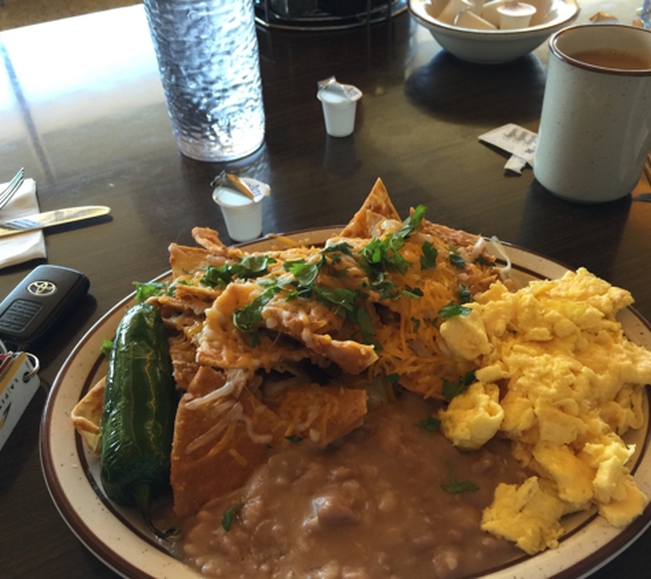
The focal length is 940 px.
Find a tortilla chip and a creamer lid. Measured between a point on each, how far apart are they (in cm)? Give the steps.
Tortilla chip: at (219, 449), depth: about 44.0 cm
Creamer lid: at (239, 190), depth: about 59.6 cm
Gap across the image: about 13.8 cm
Depth gap = 59.6 - 44.0 = 15.6 cm
Total distance = sqrt(gap across the image^2 + depth gap^2) = sqrt(13.8^2 + 15.6^2) = 20.8 cm
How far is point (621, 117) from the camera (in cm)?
57.4
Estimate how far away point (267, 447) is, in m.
0.450
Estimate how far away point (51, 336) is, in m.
0.538
